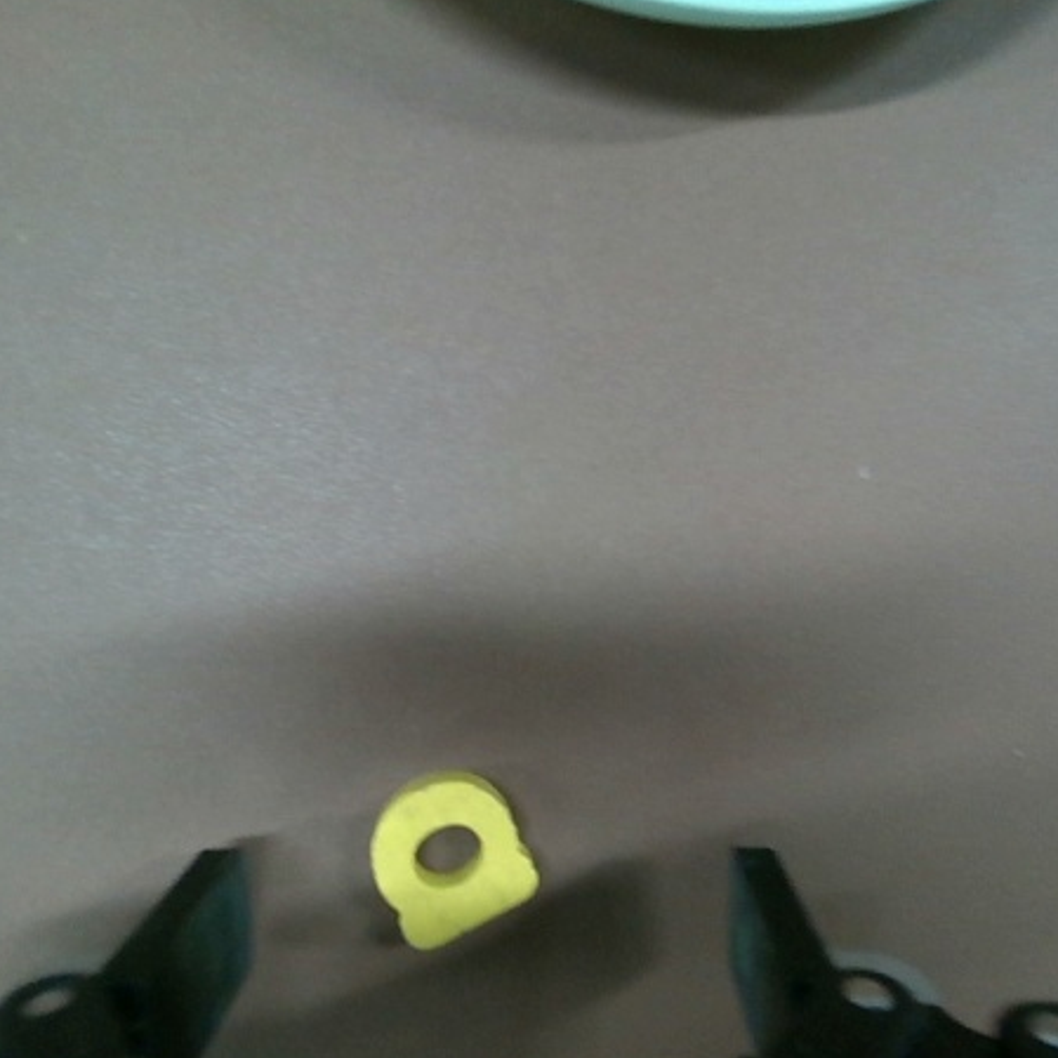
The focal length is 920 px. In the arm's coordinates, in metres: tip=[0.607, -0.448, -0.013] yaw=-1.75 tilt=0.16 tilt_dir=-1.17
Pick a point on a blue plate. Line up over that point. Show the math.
Blue plate: at (693, 1)
Going straight down, the gripper lands at: (489, 876)
Offset right in the image ≈ 0.031 m
Offset up in the image ≈ 0.142 m
Image right, in the arm's axes = (cos(yaw), sin(yaw)) = (cos(-1.75), sin(-1.75)) = (-0.178, -0.984)
Image up, in the arm's axes = (-sin(yaw), cos(yaw)) = (0.984, -0.178)
Move = offset right * image right + offset up * image up = 0.031 * (-0.178, -0.984) + 0.142 * (0.984, -0.178) = (0.134, -0.056) m
Target = tip + move = (0.607, -0.448) + (0.134, -0.056) = (0.741, -0.504) m
Length of the move = sqrt(0.134^2 + (-0.056)^2) = 0.145 m
Already lined up (within 0.02 m)? 0.145 >= 0.02, so no
